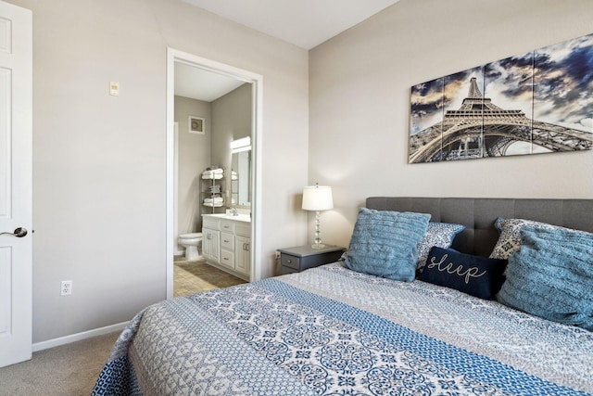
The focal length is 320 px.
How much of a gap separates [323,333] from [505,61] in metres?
2.11

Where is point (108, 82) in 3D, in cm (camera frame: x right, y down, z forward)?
(-143, -88, 242)

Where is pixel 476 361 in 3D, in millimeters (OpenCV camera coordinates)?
(573, 519, 1009)

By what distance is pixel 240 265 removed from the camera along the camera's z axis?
3.86 m

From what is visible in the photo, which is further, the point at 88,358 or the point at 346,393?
the point at 88,358

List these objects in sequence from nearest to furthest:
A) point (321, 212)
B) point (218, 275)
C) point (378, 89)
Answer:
point (378, 89) → point (321, 212) → point (218, 275)

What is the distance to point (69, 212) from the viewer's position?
7.49 ft

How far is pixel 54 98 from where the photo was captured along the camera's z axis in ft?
7.23

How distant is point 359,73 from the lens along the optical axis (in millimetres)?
3121

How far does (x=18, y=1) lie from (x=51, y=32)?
0.23 meters

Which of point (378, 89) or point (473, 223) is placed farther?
point (378, 89)

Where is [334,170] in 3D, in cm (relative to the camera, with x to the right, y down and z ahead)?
(40, -30, 339)

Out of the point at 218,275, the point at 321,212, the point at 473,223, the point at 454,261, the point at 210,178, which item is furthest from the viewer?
the point at 210,178

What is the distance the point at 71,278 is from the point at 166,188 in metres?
0.93

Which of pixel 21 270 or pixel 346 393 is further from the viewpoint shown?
pixel 21 270

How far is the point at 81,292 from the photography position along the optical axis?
2340 mm

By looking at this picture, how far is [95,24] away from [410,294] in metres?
2.84

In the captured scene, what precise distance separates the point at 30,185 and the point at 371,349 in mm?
2260

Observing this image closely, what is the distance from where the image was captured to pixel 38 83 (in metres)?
2.15

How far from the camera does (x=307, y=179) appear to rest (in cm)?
373

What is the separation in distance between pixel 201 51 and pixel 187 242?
3.00 metres

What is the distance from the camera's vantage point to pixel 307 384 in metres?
0.88

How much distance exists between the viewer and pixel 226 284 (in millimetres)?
3842
